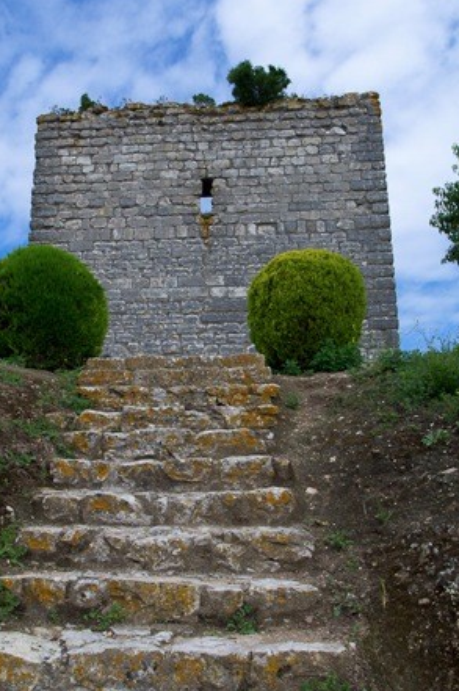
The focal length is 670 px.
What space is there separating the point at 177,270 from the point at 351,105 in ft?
13.7

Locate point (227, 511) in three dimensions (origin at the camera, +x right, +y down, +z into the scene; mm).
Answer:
(-9, 953, 3821)

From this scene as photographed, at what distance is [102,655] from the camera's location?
2.62 m

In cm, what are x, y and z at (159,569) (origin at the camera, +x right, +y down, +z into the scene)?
(-35, 113, 332)

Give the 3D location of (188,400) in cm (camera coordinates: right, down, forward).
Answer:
(-33, 44, 538)

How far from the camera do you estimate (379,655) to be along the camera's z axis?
8.67 feet

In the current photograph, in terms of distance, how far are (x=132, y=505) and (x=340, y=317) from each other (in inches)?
162

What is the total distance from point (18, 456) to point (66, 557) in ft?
2.97

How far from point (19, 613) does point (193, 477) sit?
1485 mm

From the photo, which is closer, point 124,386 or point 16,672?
point 16,672

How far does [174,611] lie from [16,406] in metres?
2.38

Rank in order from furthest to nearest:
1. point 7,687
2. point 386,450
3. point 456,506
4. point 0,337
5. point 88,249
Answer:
point 88,249 > point 0,337 > point 386,450 > point 456,506 > point 7,687

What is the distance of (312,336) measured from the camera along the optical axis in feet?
23.5

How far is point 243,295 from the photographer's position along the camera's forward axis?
10945 mm

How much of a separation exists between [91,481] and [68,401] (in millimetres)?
1304

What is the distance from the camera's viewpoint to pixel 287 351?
726 centimetres

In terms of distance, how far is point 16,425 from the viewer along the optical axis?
4.44 m

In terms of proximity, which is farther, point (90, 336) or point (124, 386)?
point (90, 336)

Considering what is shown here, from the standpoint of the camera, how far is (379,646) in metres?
2.68

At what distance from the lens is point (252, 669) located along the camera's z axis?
2604mm

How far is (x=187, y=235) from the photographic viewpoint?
36.8 ft

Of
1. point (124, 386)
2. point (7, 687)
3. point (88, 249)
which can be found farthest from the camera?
point (88, 249)

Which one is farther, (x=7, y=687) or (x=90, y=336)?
(x=90, y=336)
